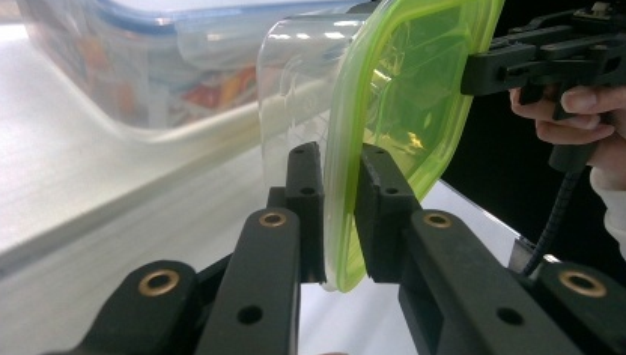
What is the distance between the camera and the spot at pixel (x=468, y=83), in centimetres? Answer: About 19.1 cm
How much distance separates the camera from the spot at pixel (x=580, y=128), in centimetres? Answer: About 22.5 cm
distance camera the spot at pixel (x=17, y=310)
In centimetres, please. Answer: About 25.5 cm
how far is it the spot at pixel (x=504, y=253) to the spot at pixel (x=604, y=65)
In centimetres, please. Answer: About 41.9 cm
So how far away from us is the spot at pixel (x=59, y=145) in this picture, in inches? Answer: About 14.7 in
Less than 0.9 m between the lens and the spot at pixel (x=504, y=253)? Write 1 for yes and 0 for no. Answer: 1
